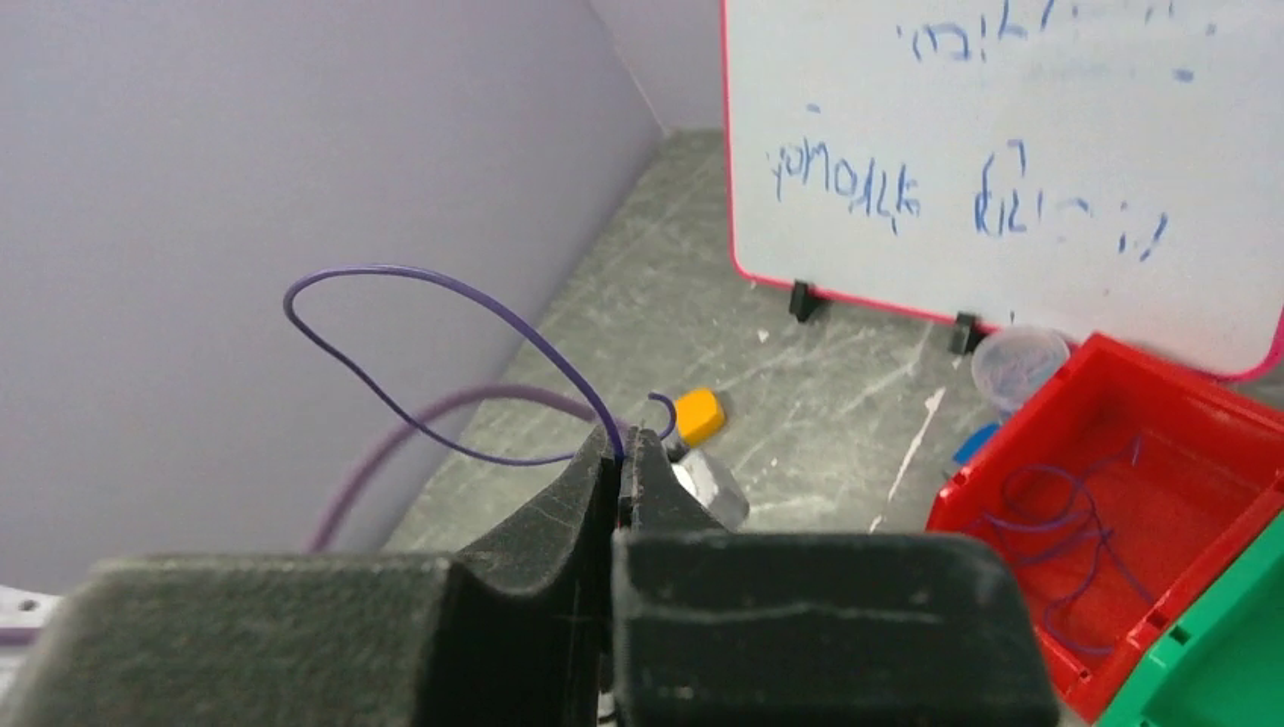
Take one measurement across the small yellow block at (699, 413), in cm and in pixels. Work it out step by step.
Physical span ≈ 4.4 cm
Edges: (677, 429), (718, 402)
Apparent span = √((718 − 677)² + (429 − 402)²) = 49 px
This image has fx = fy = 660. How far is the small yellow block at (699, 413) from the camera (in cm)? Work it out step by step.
Distance = focal length × physical span / apparent span = 660 × 4.4 / 49 = 59.3 cm
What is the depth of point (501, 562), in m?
0.073
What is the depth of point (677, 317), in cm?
71.2
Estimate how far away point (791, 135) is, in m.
0.560
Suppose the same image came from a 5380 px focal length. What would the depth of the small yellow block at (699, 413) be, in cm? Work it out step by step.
Distance = focal length × physical span / apparent span = 5380 × 4.4 / 49 = 483.1 cm
